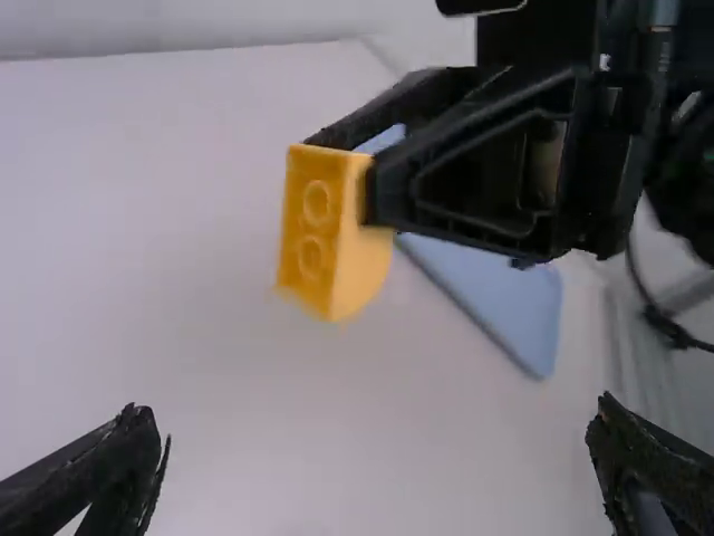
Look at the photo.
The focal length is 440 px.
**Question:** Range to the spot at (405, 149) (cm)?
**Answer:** 11cm

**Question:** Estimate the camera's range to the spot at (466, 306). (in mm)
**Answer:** 511mm

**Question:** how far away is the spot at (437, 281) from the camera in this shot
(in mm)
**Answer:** 512mm

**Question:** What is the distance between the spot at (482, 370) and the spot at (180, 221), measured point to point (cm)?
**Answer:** 33cm

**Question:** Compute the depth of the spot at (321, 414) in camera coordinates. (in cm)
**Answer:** 32cm

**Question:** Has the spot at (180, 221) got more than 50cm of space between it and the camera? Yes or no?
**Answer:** no

